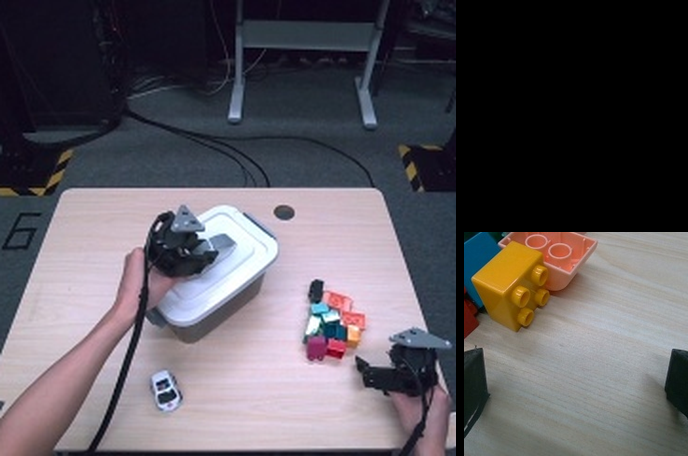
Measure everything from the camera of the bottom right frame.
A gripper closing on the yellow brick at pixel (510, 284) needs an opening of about 4.0 cm.
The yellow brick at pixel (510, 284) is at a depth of 8.9 cm.
